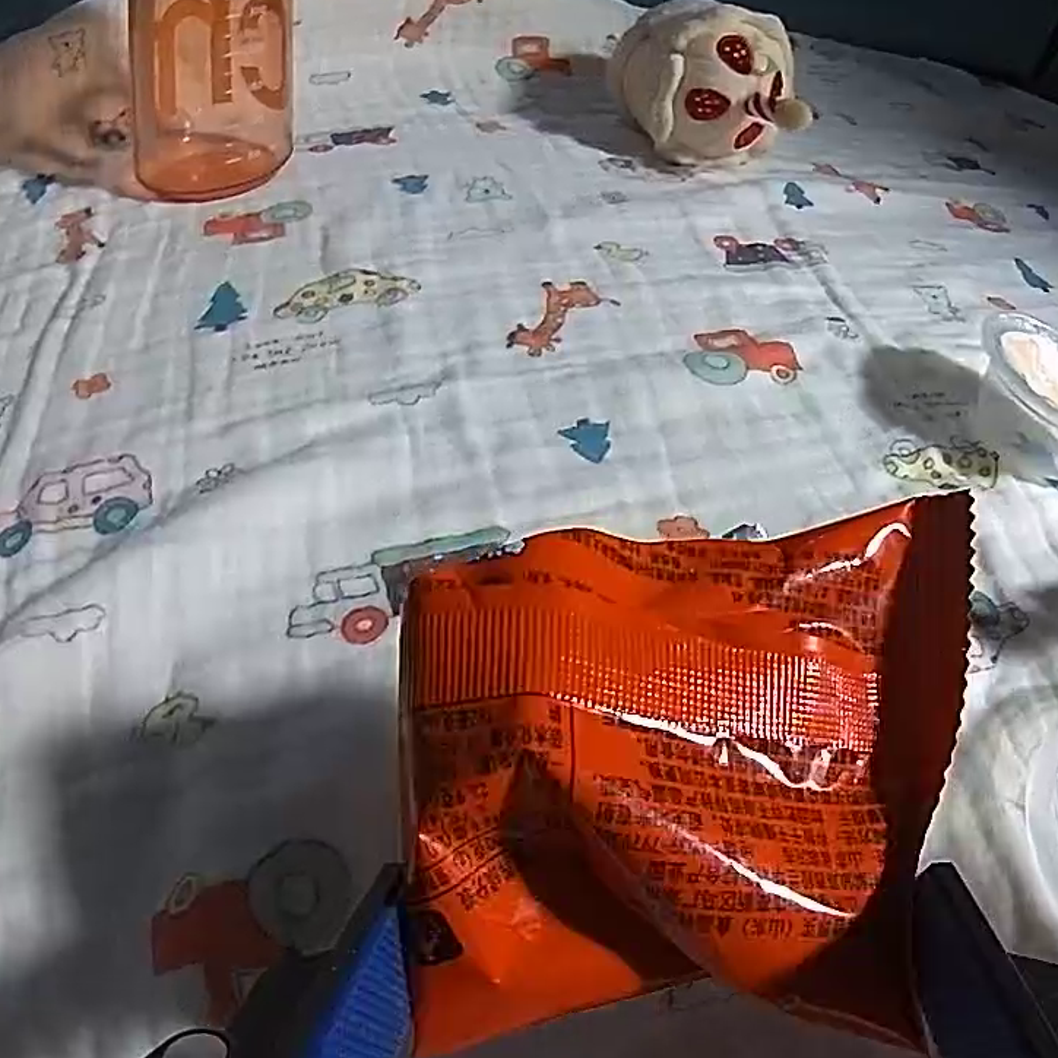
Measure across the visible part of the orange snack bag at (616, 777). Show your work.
Actual size ≈ 7.0 cm
Edge pixels: (402, 782), (944, 770)
Apparent size = √((944 − 402)² + (782 − 770)²) = 542 px
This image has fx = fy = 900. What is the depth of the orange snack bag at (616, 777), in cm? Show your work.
Distance = focal length × actual size / apparent size = 900 × 7.0 / 542 = 11.6 cm
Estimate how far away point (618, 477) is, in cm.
25.0
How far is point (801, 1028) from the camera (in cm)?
16.6
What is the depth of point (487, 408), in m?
0.257
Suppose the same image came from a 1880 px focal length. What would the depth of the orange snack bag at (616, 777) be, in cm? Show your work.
Distance = focal length × actual size / apparent size = 1880 × 7.0 / 542 = 24.3 cm
